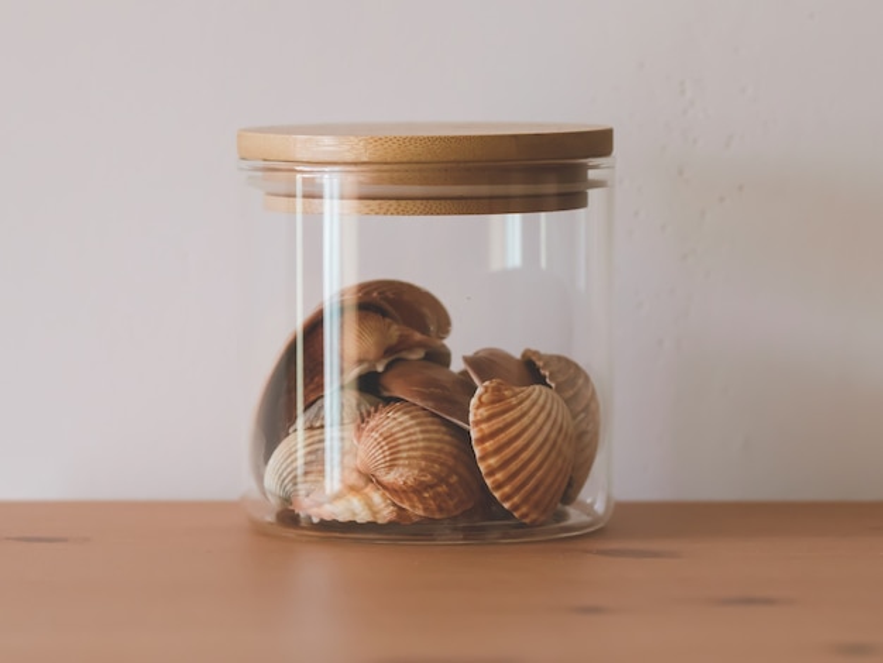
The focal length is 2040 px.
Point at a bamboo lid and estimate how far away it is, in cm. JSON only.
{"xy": [425, 165], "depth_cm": 53.6}
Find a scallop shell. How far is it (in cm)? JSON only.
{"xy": [577, 408], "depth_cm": 56.1}
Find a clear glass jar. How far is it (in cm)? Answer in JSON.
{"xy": [430, 330], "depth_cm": 57.0}
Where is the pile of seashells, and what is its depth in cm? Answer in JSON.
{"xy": [419, 421], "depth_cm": 54.1}
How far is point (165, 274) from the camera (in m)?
0.627
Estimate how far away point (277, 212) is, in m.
0.574
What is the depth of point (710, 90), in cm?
61.5
